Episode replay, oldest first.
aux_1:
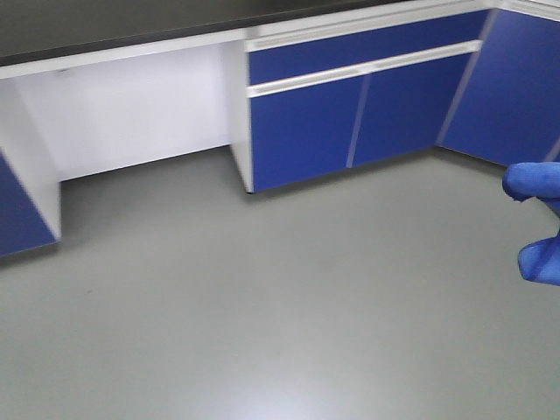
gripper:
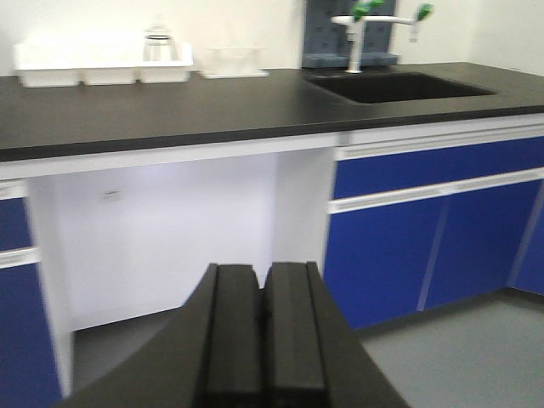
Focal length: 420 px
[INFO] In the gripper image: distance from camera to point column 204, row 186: 131 centimetres.
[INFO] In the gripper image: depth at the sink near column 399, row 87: 160 centimetres.
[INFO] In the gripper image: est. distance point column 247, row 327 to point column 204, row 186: 123 centimetres.
